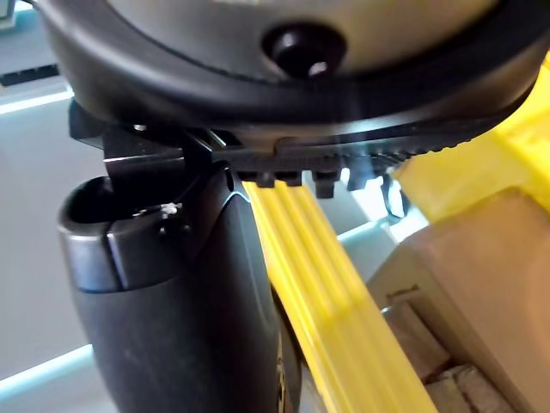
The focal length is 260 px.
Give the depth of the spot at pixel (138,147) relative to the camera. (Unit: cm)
It's 6.2 cm away.

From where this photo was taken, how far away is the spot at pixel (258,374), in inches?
3.0 in or so.

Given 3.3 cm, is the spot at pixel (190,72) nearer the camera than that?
Nope.

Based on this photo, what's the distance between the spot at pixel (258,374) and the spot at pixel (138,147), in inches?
~2.7 in

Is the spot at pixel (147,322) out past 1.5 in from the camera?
Yep.

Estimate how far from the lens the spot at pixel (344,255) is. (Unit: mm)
About 168 mm.

